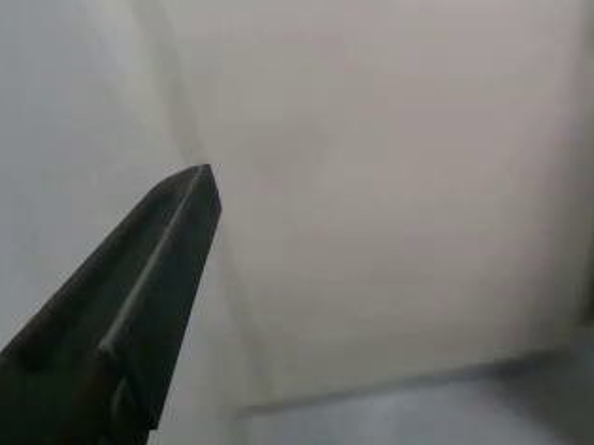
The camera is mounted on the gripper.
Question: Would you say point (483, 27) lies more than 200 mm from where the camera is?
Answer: Yes.

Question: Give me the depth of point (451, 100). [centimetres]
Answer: Around 45 cm.

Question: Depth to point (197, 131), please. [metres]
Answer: Around 0.44 m.

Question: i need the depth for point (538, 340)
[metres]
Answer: Around 0.71 m.

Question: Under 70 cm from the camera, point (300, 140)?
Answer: Yes.

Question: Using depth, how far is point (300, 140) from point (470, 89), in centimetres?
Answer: Around 13 cm.

